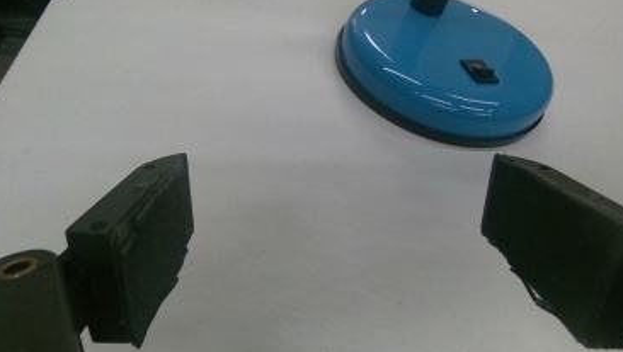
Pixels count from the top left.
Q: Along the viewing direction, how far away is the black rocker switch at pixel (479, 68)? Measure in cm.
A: 21.6 cm
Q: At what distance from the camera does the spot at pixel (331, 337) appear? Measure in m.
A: 0.139 m
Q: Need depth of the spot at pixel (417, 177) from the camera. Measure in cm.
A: 19.6 cm
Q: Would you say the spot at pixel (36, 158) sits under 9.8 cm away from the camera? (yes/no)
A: no
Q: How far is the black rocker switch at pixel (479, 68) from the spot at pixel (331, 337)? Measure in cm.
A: 17.0 cm
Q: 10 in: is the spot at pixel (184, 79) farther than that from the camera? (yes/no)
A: no
